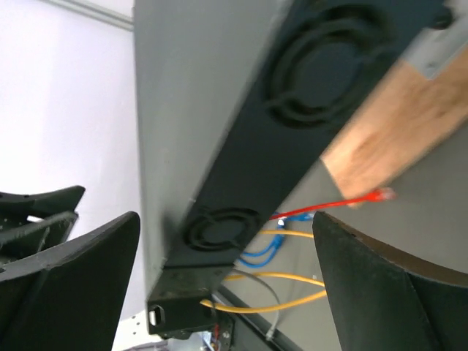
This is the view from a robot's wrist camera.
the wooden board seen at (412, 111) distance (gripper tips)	11.9 inches
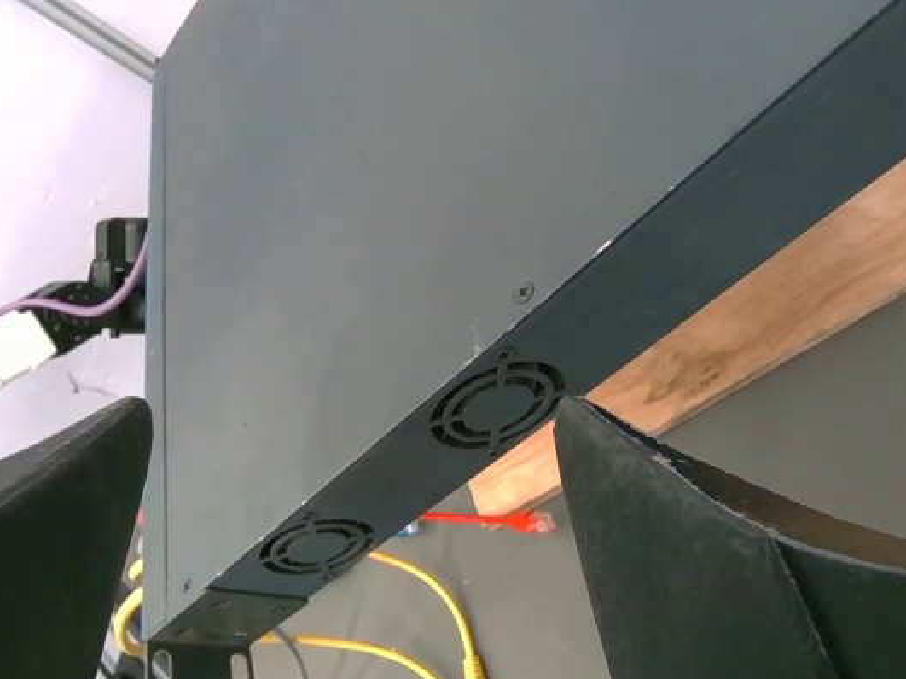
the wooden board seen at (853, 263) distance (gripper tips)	14.6 inches
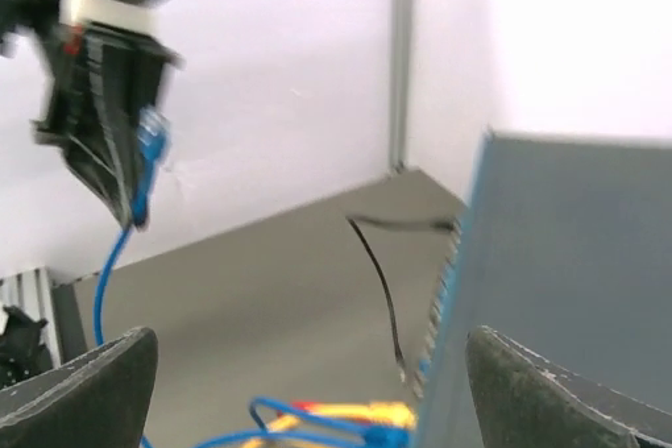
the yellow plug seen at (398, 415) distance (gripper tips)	7.6 inches
